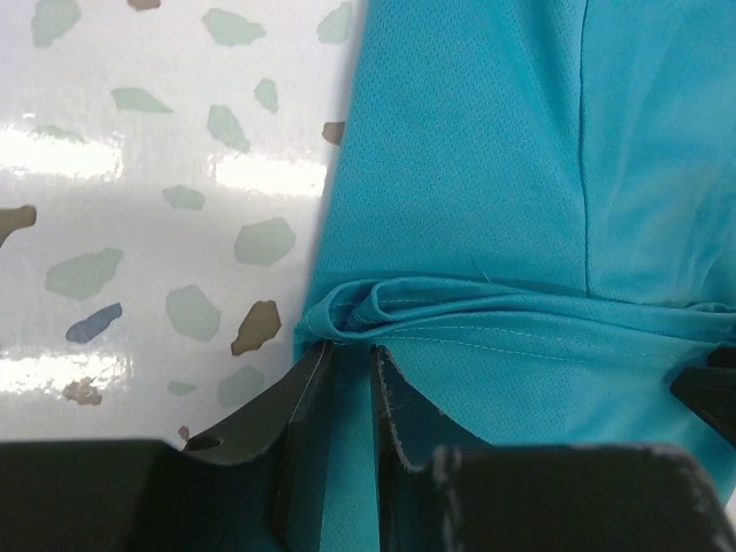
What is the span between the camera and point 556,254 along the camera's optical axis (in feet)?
0.54

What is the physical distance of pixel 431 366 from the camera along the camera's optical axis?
161mm

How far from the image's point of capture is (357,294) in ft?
0.49

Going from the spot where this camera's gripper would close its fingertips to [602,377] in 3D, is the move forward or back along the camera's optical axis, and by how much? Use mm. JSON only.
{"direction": "forward", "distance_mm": 32}

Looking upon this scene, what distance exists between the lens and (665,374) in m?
0.19

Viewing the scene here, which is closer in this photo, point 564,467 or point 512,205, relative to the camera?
point 564,467

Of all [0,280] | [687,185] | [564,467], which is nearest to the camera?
[564,467]

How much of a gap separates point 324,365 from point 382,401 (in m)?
0.03

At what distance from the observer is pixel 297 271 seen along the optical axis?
147 millimetres

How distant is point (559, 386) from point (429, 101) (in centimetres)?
11.7

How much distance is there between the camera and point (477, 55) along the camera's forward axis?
15.0cm

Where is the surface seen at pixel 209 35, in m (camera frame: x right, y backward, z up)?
(-0.048, -0.129, 0.071)

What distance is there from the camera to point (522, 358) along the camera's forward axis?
0.549 feet

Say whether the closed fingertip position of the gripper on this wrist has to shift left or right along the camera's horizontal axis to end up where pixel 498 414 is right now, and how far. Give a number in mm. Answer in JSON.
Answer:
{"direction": "right", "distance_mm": 55}

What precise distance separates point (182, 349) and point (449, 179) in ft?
0.34

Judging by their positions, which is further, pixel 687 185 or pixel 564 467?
pixel 687 185

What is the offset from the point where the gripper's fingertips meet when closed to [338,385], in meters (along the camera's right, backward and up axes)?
(-0.005, -0.008, -0.012)

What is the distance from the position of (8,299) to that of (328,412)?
92 millimetres

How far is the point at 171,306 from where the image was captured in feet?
0.44

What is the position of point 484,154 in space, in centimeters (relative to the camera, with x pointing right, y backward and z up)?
(3.8, -15.5, 4.3)

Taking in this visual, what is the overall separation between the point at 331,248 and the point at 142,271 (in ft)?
0.19

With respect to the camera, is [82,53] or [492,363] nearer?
[82,53]

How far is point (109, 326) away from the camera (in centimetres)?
13.0

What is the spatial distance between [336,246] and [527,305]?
71 mm

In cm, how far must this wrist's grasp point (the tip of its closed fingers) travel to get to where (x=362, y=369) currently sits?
1.2

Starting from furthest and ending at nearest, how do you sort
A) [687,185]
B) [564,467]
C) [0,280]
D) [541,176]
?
[687,185], [541,176], [0,280], [564,467]

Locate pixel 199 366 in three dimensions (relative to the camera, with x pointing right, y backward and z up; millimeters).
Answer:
(-55, -140, -27)
